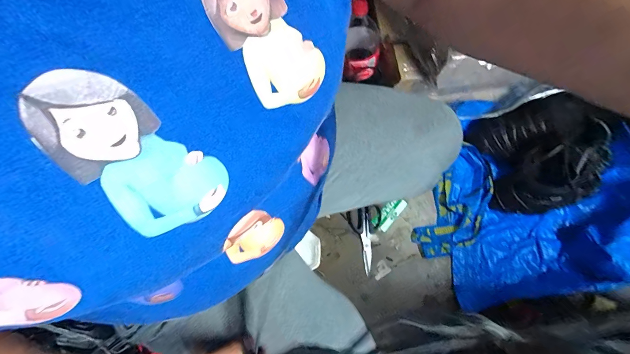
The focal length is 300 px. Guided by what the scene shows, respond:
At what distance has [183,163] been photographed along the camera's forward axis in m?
0.154

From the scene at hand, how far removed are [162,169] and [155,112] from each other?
2.8cm

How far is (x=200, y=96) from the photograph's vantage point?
0.157m

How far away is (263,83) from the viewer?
17.7cm

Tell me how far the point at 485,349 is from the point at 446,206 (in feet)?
1.074

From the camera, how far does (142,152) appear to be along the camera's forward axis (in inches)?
5.57

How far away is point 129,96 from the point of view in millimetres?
135

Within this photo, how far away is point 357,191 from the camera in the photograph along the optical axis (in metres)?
0.445

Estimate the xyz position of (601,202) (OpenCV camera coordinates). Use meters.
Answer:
(0.711, 0.064, 0.741)

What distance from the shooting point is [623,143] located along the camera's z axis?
0.711m

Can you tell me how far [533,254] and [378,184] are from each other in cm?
57.4

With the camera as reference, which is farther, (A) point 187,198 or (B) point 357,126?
(B) point 357,126

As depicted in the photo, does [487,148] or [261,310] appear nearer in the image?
[261,310]

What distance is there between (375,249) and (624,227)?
1.781 feet

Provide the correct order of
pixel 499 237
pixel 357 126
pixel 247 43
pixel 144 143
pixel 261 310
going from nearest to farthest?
pixel 144 143 → pixel 247 43 → pixel 261 310 → pixel 357 126 → pixel 499 237

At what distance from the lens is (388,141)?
413mm

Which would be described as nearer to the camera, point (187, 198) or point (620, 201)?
point (187, 198)

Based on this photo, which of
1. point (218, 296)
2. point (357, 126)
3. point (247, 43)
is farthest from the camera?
point (357, 126)

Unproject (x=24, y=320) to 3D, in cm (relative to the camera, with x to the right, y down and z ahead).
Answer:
(-14.5, 7.1, 14.9)

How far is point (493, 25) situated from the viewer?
0.229 m

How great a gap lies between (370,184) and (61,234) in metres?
0.360

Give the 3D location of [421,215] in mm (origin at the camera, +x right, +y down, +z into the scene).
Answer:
(279, 100, 785)

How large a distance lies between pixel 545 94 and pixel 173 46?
637 millimetres
